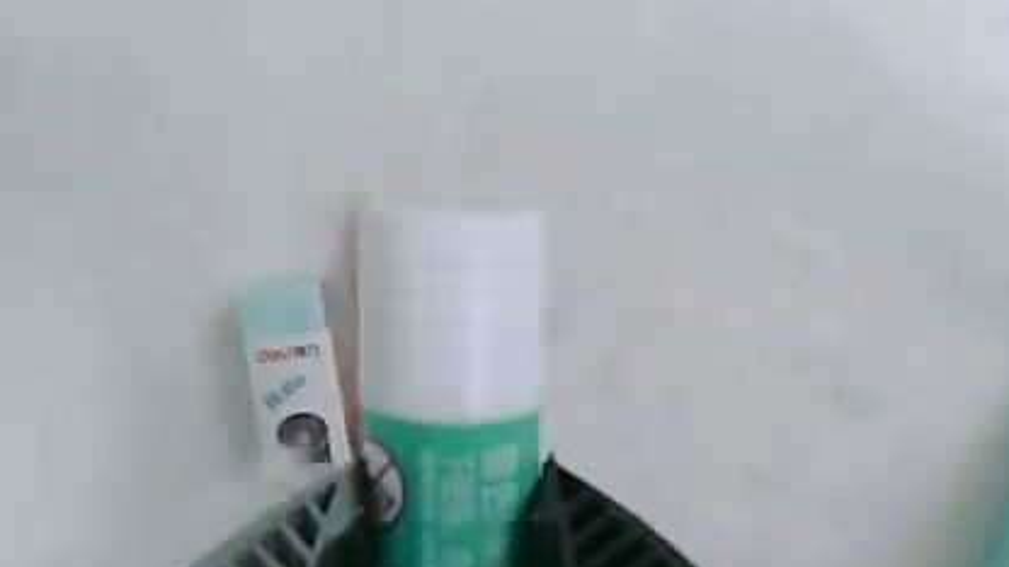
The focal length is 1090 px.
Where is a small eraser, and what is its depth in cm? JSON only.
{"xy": [282, 369], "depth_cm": 21.0}
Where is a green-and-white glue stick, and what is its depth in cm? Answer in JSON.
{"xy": [449, 548], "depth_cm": 12.7}
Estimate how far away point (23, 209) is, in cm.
21.1
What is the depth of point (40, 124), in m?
0.209
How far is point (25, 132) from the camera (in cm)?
20.9
